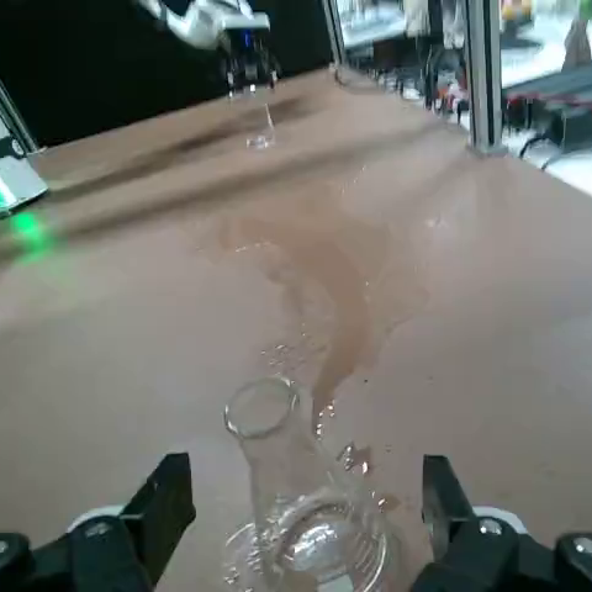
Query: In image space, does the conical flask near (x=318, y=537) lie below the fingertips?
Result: yes
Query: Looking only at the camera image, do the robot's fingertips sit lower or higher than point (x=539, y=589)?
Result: higher
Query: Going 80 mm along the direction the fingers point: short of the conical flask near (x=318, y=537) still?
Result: yes
